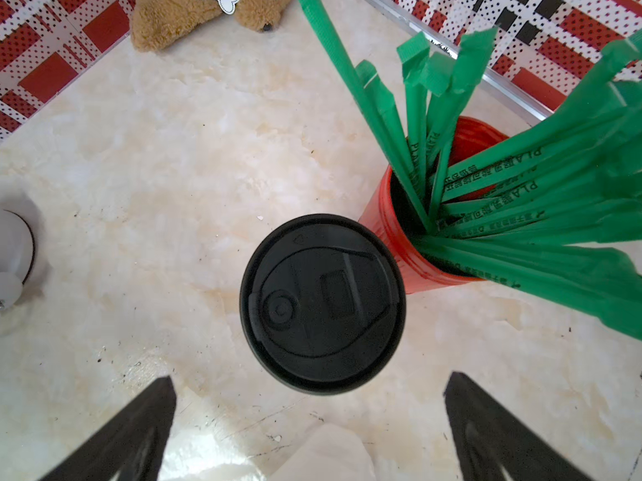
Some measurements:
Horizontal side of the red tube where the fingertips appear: left
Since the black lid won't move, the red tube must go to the left in the image to meet it.
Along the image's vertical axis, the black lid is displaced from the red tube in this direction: down.
